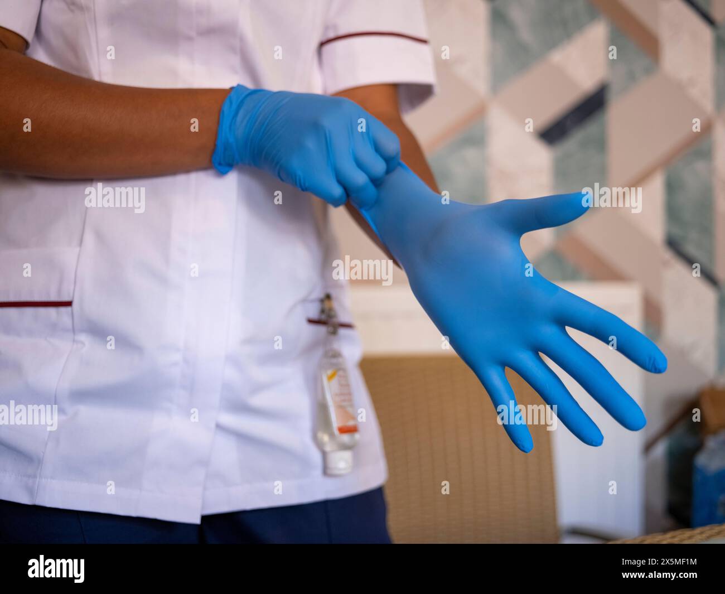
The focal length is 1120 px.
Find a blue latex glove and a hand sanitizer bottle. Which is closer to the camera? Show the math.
Blue latex glove: at (506, 299), depth: about 71.0 cm
Hand sanitizer bottle: at (336, 403), depth: about 81.6 cm
Compare the depths: 71.0 < 81.6
Closer to the camera: blue latex glove
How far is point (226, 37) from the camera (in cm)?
81.5
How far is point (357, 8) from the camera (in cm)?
87.8
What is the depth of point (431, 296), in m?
0.75
